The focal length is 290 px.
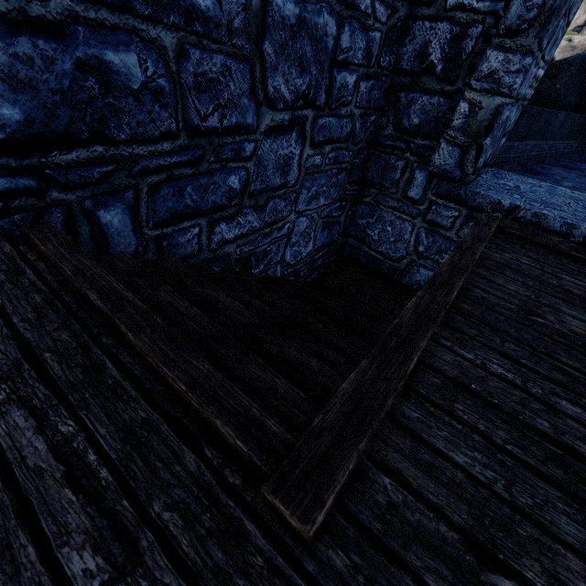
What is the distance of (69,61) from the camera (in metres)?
1.55

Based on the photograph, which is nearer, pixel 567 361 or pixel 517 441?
pixel 517 441

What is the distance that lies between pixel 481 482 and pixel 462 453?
3.6 inches

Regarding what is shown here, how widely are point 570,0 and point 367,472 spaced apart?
5214 millimetres

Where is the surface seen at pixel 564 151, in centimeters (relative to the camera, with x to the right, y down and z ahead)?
(695, -362, 750)

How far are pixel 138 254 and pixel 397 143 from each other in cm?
395

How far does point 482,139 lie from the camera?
11.8 feet

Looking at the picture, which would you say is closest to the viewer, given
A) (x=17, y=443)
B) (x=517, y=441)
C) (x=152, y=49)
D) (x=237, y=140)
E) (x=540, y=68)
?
(x=17, y=443)

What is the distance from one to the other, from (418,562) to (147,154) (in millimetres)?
2567

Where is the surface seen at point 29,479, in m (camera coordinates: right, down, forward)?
(-0.72, 0.51, 0.81)

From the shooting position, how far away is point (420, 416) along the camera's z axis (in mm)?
1153

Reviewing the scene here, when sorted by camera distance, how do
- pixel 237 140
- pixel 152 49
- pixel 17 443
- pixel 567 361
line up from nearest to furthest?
pixel 17 443 → pixel 567 361 → pixel 152 49 → pixel 237 140

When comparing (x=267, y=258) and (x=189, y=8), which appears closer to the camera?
(x=189, y=8)

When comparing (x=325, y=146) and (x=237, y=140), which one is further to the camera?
(x=325, y=146)

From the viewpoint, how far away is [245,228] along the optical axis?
3.33 meters

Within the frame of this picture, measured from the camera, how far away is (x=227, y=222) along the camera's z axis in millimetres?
3055

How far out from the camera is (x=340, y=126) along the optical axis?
12.5ft

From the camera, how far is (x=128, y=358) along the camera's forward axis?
1.14 meters

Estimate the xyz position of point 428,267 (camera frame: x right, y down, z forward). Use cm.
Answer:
(225, -42, 488)

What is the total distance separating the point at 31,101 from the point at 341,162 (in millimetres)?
3553

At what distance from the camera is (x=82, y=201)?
6.31 ft

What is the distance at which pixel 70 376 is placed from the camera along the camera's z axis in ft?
3.44

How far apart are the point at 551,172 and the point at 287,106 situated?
6666 mm
